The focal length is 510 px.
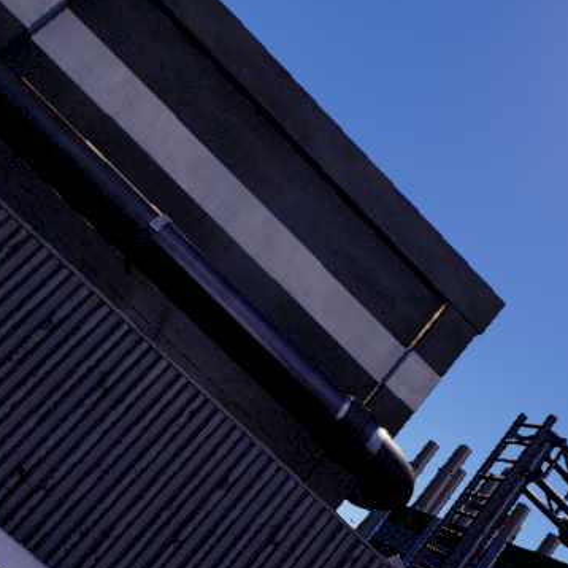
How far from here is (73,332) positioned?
5105 mm

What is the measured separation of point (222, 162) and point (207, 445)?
7.37 meters

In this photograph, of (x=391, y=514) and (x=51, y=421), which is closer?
(x=51, y=421)

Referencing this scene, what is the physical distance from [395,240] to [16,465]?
30.3ft

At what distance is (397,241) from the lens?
38.9 feet

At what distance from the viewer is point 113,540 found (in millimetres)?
4720

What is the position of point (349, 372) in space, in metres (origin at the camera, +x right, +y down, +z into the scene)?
(1.41, 1.98, 11.10)

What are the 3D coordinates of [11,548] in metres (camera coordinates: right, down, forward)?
(-2.65, 2.56, 4.36)

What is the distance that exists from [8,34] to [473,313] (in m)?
11.2

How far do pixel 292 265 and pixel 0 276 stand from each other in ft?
22.7

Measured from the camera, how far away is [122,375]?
16.9 feet

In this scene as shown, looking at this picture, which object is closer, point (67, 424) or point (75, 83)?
point (67, 424)

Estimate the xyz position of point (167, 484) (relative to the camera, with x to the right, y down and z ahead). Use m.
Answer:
(-1.24, 2.14, 5.04)

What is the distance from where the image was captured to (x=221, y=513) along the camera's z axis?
16.9 feet

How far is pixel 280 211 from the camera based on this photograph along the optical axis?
1144 cm

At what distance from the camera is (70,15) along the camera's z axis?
1099cm

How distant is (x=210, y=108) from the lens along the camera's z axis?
37.7 ft

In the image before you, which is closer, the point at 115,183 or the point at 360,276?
the point at 115,183

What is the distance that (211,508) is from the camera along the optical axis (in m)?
5.11

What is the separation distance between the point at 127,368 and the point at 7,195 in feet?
21.0

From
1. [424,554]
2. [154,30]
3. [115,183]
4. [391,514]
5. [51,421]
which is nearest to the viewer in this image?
[51,421]

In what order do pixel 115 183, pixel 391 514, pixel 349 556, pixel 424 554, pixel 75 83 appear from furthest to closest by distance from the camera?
pixel 391 514, pixel 75 83, pixel 424 554, pixel 115 183, pixel 349 556

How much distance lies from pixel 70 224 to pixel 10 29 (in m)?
3.85
